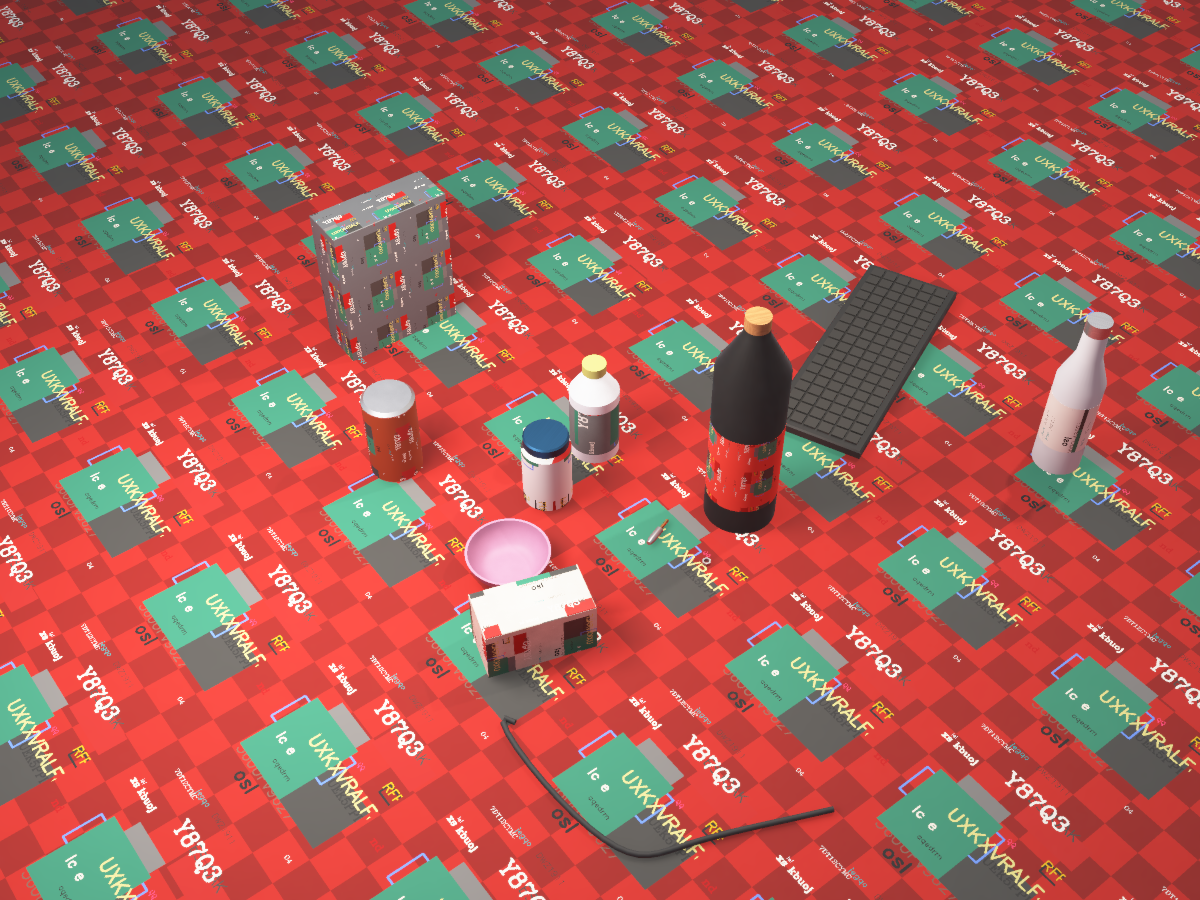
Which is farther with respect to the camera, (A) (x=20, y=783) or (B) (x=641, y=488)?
(B) (x=641, y=488)

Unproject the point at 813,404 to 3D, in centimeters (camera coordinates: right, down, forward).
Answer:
(27.7, -5.9, 191.0)

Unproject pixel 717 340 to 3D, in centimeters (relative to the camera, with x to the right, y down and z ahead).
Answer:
(16.1, -15.0, 202.1)

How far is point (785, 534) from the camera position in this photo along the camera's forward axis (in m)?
1.780

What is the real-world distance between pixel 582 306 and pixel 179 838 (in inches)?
36.22

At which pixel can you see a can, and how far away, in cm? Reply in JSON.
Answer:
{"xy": [392, 430], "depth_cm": 176.7}

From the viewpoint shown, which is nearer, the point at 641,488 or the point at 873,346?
the point at 641,488

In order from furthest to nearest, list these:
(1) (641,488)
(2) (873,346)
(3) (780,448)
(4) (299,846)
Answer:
(2) (873,346), (1) (641,488), (3) (780,448), (4) (299,846)

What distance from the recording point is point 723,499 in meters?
1.747

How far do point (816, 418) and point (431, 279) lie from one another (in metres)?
0.549

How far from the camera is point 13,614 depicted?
66.79 inches

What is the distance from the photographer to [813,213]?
2217mm

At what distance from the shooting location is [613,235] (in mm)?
2180

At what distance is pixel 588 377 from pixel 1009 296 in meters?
0.682

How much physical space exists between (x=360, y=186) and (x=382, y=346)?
1.231 ft

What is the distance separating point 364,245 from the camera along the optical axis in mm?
1877

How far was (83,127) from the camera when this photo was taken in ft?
7.785

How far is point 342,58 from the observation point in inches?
99.02
